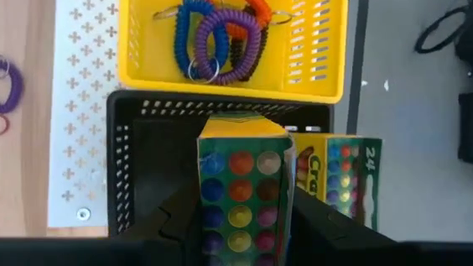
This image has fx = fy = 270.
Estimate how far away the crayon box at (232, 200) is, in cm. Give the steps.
Real span ≈ 2.6 cm
Edge pixels: (201, 200), (290, 200)
Span in pixels = 290 − 201 = 89 px
Depth = focal length × real span / span in pixels = 270 × 2.6 / 89 = 7.9 cm
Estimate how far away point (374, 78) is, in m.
1.538
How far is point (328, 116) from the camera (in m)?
0.198
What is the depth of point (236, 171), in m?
0.079
